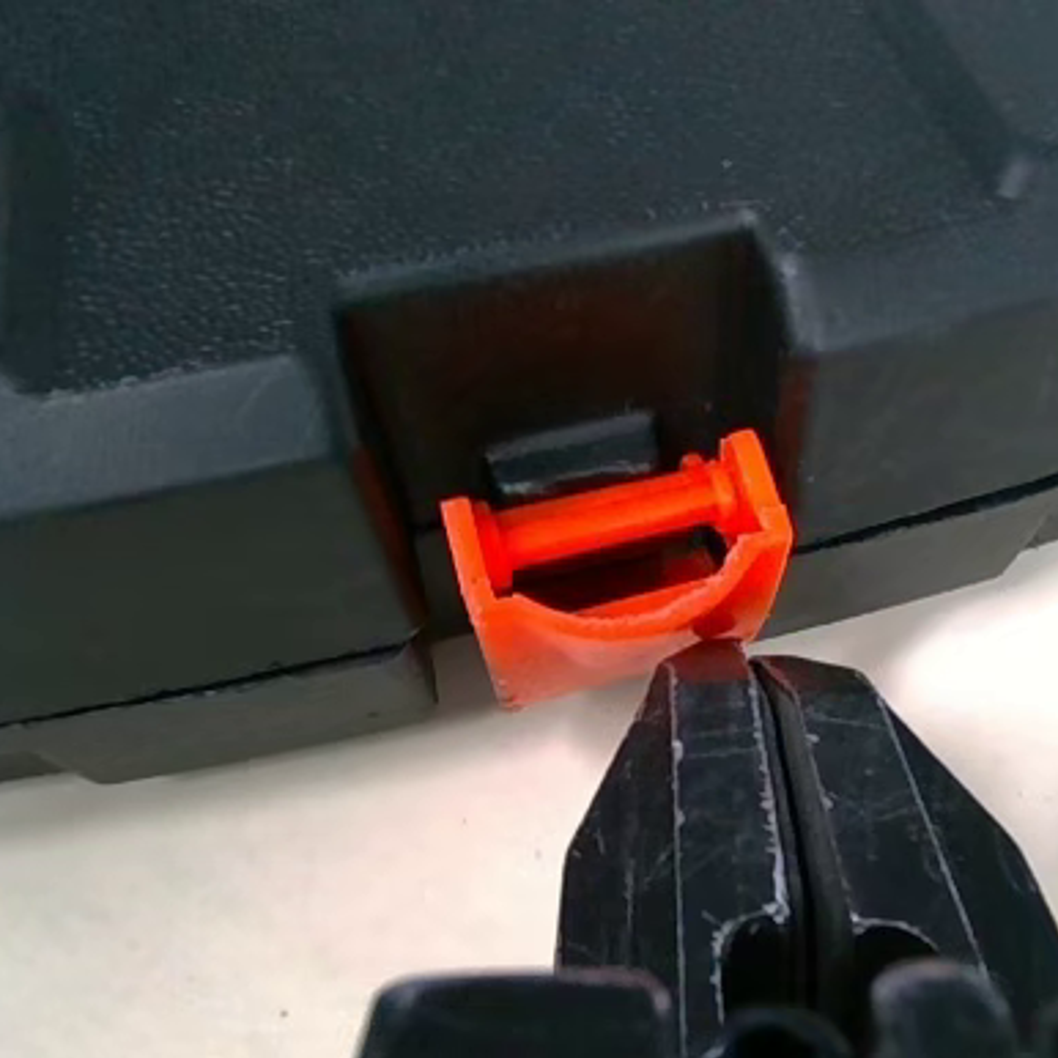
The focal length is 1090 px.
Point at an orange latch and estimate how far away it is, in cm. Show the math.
Location: (552, 642)
Opposite edges: (465, 608), (789, 522)
Size in the image = √((789 - 465)² + (608 - 522)²) = 335 px
Real size ≈ 2.8 cm
Distance from the camera = focal length · real size / size in the image = 1090 · 2.8 / 335 = 9.1 cm
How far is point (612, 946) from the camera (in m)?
0.065
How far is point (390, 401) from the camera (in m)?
0.089
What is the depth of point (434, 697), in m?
0.121
